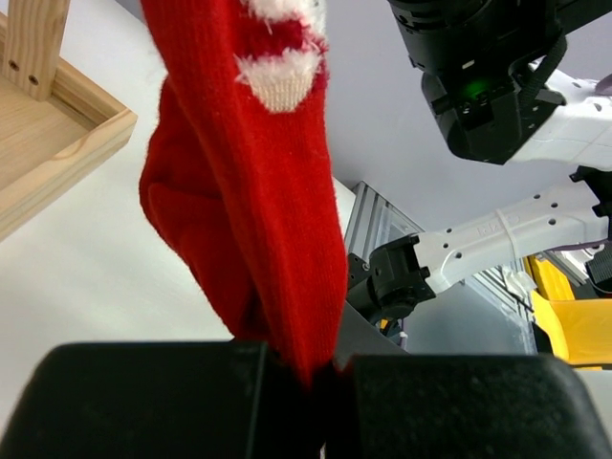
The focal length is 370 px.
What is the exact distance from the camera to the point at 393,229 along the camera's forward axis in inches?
29.94

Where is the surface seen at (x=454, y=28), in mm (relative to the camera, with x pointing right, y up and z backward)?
(75, 105, -192)

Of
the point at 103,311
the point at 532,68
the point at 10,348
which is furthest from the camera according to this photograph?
the point at 103,311

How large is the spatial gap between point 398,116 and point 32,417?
0.713 meters

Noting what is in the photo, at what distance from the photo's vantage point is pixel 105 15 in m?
0.586

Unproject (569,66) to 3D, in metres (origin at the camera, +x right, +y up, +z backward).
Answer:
(0.399, 0.253, -0.570)

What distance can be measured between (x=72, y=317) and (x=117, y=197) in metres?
0.151

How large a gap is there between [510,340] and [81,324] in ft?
2.661

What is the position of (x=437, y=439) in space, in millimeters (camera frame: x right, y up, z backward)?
(10, -17, -29)

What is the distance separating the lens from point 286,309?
0.234 ft

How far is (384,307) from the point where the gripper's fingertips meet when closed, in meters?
0.348

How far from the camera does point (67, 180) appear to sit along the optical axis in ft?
1.255

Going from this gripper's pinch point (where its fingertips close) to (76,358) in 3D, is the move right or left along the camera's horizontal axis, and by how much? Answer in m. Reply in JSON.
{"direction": "left", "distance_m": 0.023}

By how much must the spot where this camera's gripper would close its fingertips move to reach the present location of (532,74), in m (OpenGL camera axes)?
(0.134, 0.114, -0.076)

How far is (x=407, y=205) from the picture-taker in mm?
803

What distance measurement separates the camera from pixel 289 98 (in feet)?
0.223

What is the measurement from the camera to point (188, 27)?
59 millimetres

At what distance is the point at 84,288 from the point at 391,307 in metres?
0.342

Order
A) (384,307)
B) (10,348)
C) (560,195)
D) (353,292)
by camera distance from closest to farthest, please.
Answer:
(10,348)
(560,195)
(384,307)
(353,292)

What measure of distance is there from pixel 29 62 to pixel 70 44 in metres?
0.136

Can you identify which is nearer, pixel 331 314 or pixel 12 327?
pixel 331 314

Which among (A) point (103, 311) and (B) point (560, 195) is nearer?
(A) point (103, 311)

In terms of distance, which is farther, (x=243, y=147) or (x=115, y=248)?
(x=115, y=248)

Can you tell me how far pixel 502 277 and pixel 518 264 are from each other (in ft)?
0.411

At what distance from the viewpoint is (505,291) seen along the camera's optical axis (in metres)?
0.916

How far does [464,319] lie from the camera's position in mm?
741

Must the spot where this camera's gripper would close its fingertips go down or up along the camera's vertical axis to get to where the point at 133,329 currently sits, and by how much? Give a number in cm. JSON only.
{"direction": "down", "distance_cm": 8.0}
